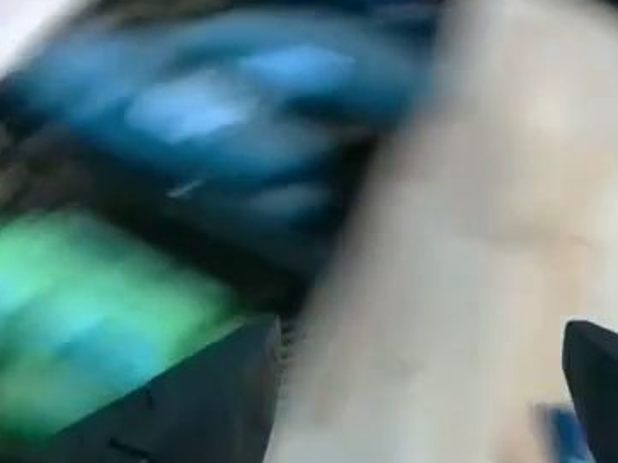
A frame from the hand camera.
<question>For this image, determine the depth of the point at (194, 377).</question>
<answer>8.0 cm.</answer>
<question>For this image, determine the depth of the point at (332, 380).</question>
<answer>30.2 cm.</answer>
<question>For this image, determine the depth of the point at (584, 5).</question>
<answer>51.1 cm.</answer>
<question>For this image, determine the depth of the point at (16, 91).</question>
<answer>24.8 cm.</answer>
<question>For this image, determine the depth of the point at (244, 394).</question>
<answer>8.6 cm.</answer>
